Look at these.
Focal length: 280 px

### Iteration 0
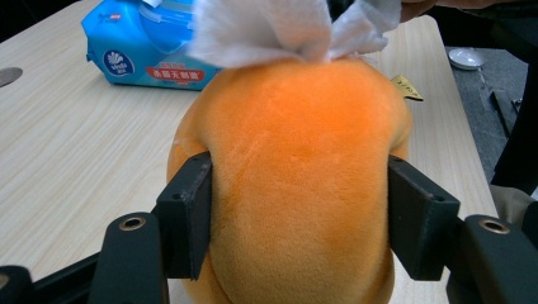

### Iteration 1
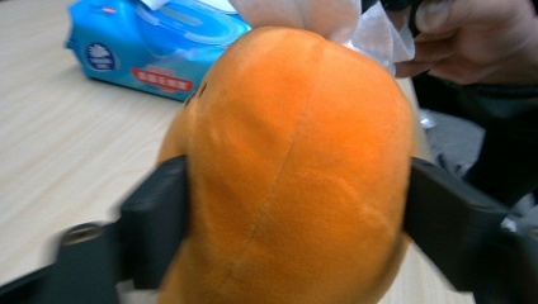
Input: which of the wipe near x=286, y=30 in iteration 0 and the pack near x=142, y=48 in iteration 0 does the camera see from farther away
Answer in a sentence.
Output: It would be the pack.
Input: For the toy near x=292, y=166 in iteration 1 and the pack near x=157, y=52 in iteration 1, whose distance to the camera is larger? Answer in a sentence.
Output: The pack is farther.
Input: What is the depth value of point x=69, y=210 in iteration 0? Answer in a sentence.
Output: Point x=69, y=210 in iteration 0 sits about 0.201 meters away.
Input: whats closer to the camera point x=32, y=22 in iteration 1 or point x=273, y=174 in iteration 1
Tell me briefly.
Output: point x=273, y=174 in iteration 1
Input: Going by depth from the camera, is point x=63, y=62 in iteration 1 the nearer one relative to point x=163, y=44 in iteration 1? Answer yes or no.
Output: no
